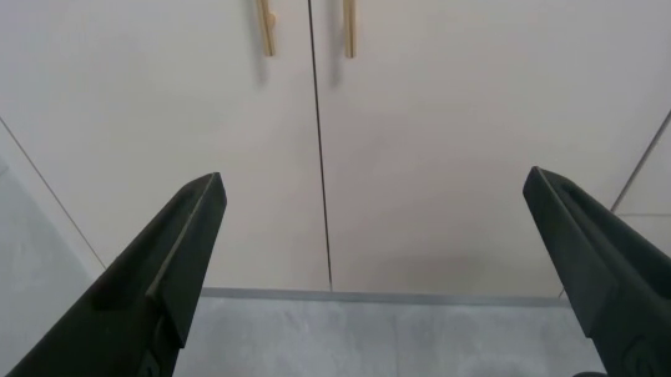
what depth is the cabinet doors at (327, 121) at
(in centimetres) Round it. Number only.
45
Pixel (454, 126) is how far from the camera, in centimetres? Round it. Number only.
45
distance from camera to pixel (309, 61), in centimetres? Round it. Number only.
41
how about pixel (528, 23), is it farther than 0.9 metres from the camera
Nope.
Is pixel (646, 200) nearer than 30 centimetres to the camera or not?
Nope.
